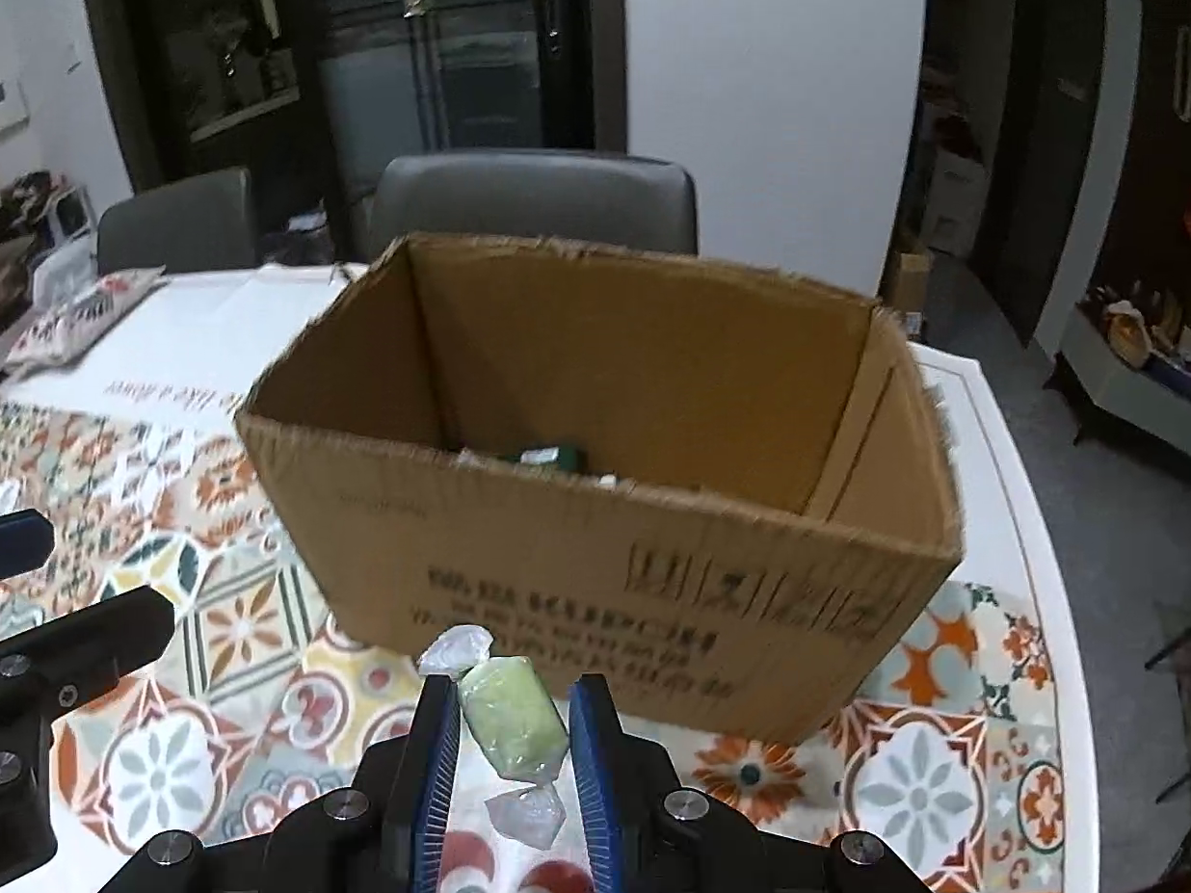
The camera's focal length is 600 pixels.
Query: How long does the small green snack packet at (x=507, y=705) measure from end to end, in millimetres? A rough figure will do. Digits only.
Result: 28
Query: Between the cardboard box at (x=775, y=532) and the small green snack packet at (x=507, y=705), what's closest to the camera?
Result: small green snack packet
Query: Determine whether the small green snack packet at (x=507, y=705) is narrower than 28 mm.
Result: Yep
Query: Next, the distance between the cardboard box at (x=775, y=532) and the small green snack packet at (x=507, y=705). Answer in millimetres. A rough figure will do. Digits only.
Result: 79
